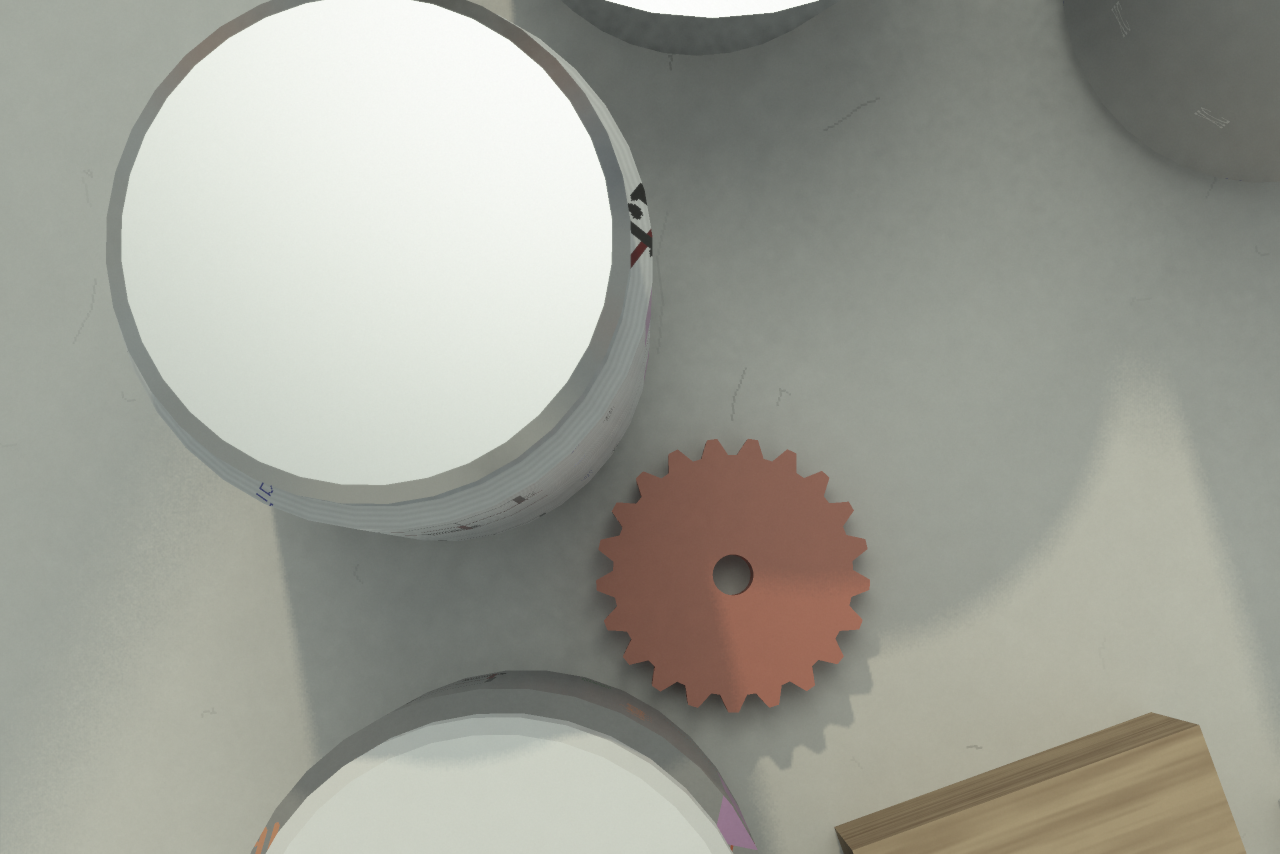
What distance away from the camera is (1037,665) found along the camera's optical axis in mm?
479

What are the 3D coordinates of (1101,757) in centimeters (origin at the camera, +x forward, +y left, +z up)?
(44.0, -6.5, -4.7)

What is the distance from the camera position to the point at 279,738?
1.568 feet

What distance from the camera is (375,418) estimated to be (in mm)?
338

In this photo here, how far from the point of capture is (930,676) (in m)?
0.48

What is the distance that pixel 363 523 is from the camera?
357 mm

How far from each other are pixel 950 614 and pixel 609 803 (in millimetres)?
118

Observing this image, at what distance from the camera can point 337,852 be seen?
374mm

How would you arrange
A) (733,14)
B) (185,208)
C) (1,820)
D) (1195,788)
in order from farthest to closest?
(1,820)
(1195,788)
(733,14)
(185,208)

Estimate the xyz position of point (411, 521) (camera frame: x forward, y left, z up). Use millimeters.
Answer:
(357, 26, -11)

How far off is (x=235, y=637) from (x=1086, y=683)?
0.428 ft

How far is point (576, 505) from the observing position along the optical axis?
48.0 centimetres

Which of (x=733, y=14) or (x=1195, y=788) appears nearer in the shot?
(x=733, y=14)

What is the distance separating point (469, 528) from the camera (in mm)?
406

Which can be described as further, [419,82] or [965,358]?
[965,358]

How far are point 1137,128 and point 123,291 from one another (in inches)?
7.42

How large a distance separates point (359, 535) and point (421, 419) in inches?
5.67
